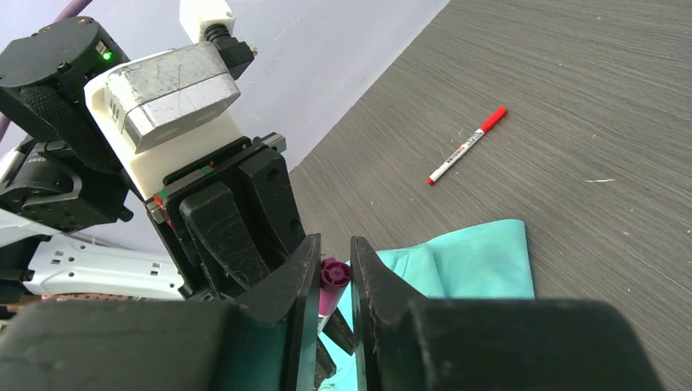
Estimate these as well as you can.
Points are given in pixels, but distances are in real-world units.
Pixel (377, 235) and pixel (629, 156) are three hundred five millimetres apart.
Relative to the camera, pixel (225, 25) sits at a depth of one hundred fifty-four millimetres.
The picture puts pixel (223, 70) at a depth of one hundred thirty-five millimetres.
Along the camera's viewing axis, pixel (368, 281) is ninety-two millimetres out.
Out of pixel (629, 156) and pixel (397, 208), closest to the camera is pixel (629, 156).
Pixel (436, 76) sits five hundred seventy-eight millimetres from the camera.
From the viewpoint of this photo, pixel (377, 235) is five hundred sixteen millimetres away.
